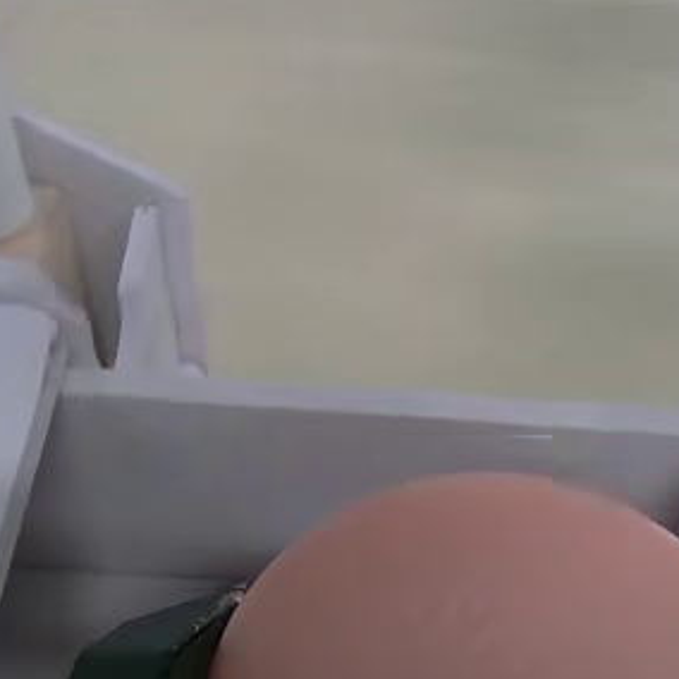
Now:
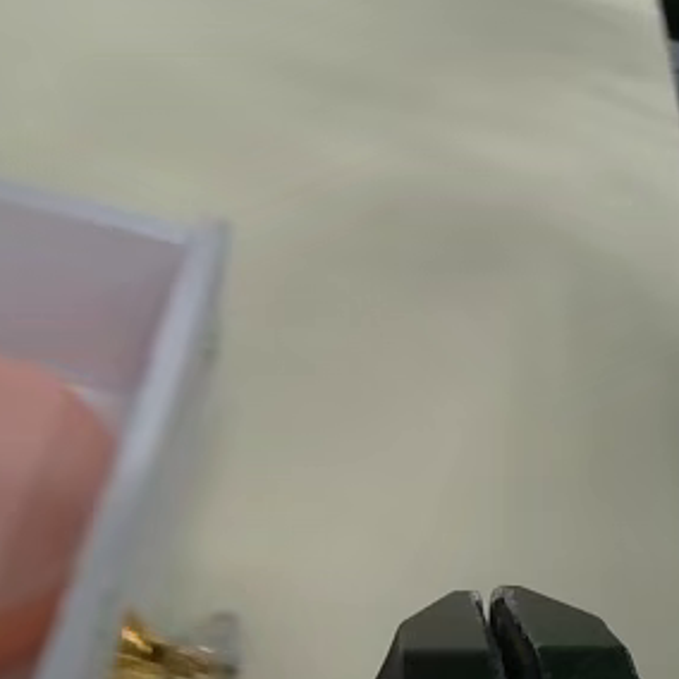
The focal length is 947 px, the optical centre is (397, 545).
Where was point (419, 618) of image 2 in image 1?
on the gripper
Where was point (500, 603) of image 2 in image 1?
on the gripper
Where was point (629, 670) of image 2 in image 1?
on the gripper
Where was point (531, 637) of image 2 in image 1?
on the gripper
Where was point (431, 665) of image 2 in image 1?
on the gripper
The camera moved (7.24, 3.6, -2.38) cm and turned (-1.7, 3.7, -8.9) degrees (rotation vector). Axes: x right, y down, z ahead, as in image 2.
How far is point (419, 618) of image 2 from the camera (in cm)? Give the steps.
In image 1: it moves with the camera, so can't triangulate
Estimated depth ≈ 8.4 cm
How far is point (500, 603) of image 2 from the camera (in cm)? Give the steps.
In image 1: it moves with the camera, so can't triangulate
Estimated depth ≈ 8.8 cm
